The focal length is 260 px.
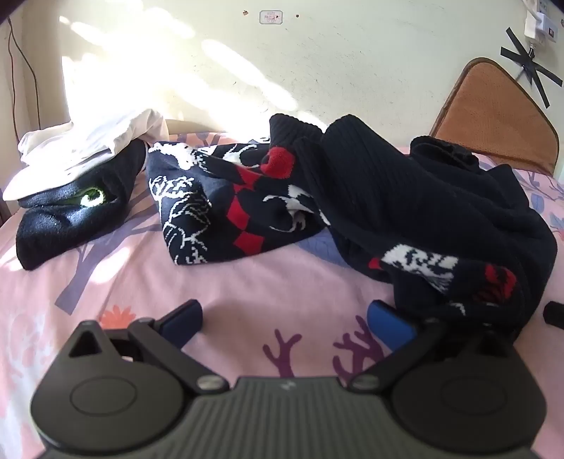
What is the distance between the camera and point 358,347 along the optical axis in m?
0.13

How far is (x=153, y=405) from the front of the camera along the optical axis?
0.151 feet

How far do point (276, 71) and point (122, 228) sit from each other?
303 mm

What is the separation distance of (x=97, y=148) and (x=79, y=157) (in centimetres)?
3.3

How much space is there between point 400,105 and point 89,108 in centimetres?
55.6

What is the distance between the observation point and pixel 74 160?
195 millimetres

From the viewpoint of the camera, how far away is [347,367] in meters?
0.12

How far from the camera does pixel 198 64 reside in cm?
31.7

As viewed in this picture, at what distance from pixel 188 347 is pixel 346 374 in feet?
0.28

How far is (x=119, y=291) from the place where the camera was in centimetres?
14.9

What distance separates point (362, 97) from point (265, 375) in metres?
0.39

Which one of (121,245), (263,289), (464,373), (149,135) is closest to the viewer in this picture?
(464,373)

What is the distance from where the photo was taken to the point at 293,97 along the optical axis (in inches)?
14.07

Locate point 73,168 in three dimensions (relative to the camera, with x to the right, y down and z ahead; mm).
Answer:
(-222, -75, 194)

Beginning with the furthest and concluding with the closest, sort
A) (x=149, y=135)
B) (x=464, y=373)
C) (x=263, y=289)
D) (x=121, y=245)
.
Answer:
(x=149, y=135) → (x=121, y=245) → (x=263, y=289) → (x=464, y=373)

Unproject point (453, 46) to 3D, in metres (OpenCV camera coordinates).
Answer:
(0.268, -0.316, 0.270)

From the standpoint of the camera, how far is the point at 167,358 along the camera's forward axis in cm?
6.8

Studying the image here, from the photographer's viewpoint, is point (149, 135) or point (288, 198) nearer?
point (288, 198)

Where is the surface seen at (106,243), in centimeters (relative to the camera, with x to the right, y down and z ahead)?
(-15.9, 0.2, 19.0)

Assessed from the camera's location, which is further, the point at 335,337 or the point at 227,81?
the point at 227,81

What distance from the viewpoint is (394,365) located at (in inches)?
2.58

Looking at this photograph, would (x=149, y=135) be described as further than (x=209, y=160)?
Yes

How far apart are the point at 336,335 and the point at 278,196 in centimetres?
9.6
